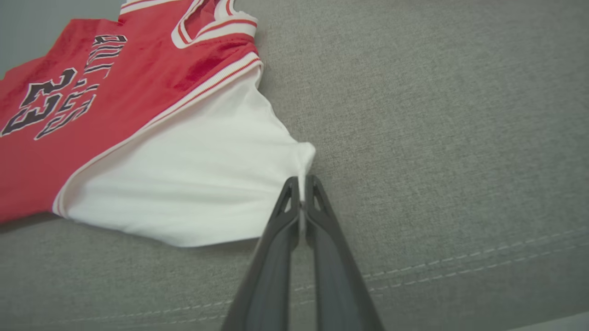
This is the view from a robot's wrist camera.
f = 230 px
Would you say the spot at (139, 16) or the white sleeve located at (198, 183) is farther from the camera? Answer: the spot at (139, 16)
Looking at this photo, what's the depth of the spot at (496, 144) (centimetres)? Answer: approximately 11.5 cm
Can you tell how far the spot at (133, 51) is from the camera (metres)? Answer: approximately 0.227 m
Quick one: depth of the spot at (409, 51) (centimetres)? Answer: approximately 15.4 cm
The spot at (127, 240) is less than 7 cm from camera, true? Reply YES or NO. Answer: NO
